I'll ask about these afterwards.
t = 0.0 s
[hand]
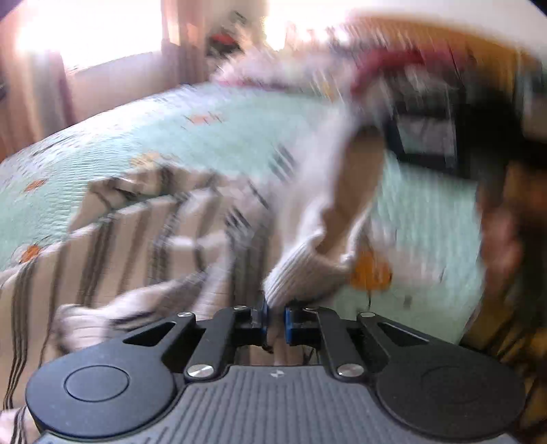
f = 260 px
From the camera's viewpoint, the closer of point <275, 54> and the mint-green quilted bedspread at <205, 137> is the mint-green quilted bedspread at <205, 137>.
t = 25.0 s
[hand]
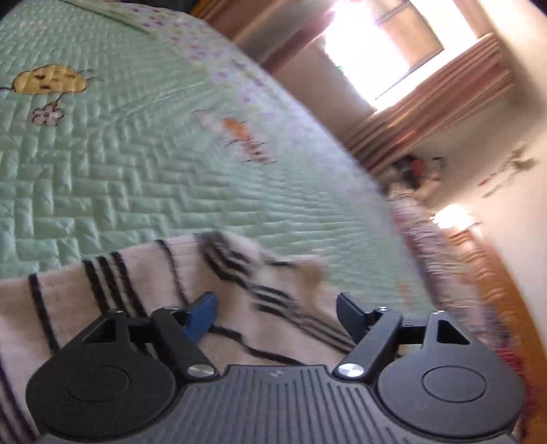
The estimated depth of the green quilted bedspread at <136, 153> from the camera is 20.1 cm.
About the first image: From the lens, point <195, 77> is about 200.4 cm away.
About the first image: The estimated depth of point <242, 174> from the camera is 41.4 cm.
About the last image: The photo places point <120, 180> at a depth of 17.3 cm.
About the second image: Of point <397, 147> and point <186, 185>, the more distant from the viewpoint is point <397, 147>.
